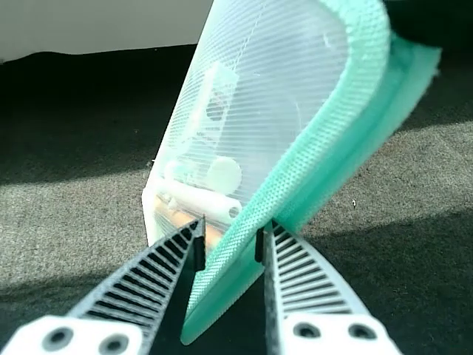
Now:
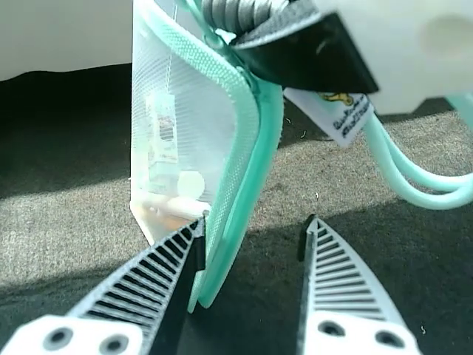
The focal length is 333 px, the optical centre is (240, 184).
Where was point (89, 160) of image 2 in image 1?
[93, 150]
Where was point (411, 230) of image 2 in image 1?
[468, 250]
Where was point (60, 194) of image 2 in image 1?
[58, 185]
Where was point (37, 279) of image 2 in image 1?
[20, 283]
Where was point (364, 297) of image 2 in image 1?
on the gripper
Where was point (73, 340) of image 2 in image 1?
on the gripper
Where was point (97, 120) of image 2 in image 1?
[106, 106]
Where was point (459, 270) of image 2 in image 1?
out of view
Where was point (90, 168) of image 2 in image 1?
[94, 159]
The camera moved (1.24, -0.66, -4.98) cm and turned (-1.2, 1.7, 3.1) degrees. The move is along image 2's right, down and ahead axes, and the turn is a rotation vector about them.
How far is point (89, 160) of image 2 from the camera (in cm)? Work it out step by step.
In image 1: (93, 150)
Lens distortion: small
With the camera's turn undone = (93, 150) rotated by (1.2, -1.7, -3.1) degrees = (79, 151)
Shift in x = 79 - 89 = -10 px
Pixels from centre = 79 - 240 = -161 px
Depth = (focal length * move right - pixels from centre * move ahead) / shift = (333 * 1.24 - (-161) * (-4.98)) / (-10) = (412.92 - 801.78) / (-10) = -388.86 / (-10) = 38.9 cm
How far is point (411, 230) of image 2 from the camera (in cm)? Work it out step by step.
In image 1: (468, 250)
Lens distortion: small
With the camera's turn undone = (468, 250) rotated by (1.2, -1.7, -3.1) degrees = (456, 230)
Shift in x = 456 - 411 = 45 px
Pixels from centre = 456 - 240 = 216 px
Depth = (focal length * move right - pixels from centre * move ahead) / shift = (333 * 1.24 - 216 * (-4.98)) / 45 = (412.92 - (-1075.68)) / 45 = 1488.6 / 45 = 33.1 cm
